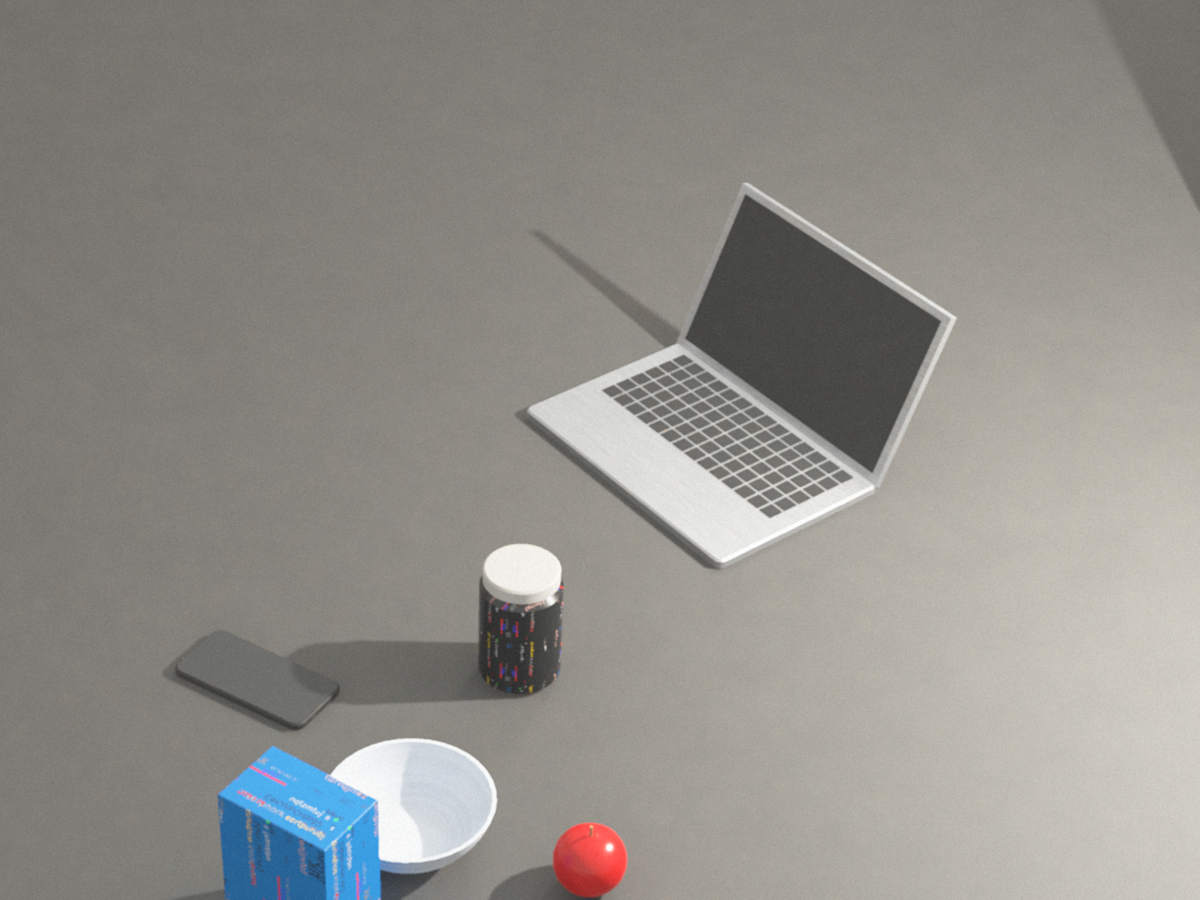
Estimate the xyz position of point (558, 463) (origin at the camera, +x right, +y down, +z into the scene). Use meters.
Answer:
(-0.042, 0.014, 2.554)

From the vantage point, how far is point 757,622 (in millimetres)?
2369

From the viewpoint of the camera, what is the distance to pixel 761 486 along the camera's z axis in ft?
8.25

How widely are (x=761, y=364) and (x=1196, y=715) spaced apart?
599 millimetres

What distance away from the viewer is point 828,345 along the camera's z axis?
256.7 cm

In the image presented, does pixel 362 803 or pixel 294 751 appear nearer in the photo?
pixel 362 803

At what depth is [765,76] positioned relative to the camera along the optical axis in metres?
3.22

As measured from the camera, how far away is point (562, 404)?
2614 millimetres

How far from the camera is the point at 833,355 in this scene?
2562 millimetres

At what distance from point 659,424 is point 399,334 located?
1.056ft

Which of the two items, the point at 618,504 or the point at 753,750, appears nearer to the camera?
the point at 753,750

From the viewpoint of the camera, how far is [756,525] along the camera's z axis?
246.6 centimetres

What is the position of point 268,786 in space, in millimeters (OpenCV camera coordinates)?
(-256, 259, 1962)

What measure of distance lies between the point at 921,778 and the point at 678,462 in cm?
47.4

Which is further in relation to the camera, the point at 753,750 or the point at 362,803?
the point at 753,750

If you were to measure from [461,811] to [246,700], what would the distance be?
0.778 feet

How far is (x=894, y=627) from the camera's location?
2371mm

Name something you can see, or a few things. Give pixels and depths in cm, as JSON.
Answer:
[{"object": "bowl", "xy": [422, 801], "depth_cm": 215.7}, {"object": "jar", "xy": [520, 619], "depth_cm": 221.8}]
